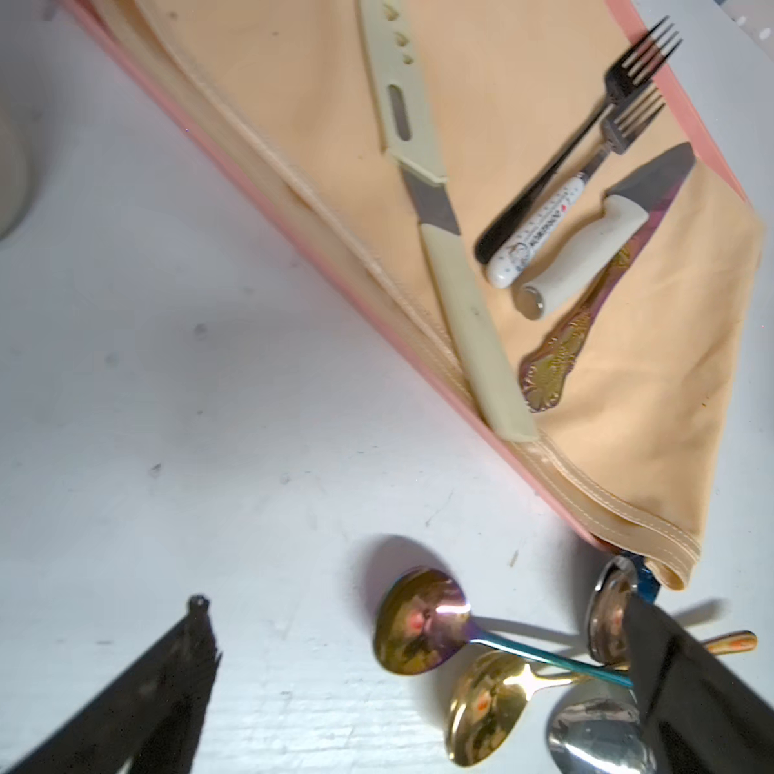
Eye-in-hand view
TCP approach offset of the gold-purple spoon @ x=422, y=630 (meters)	0.046
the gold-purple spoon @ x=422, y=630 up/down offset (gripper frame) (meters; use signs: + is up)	-0.069
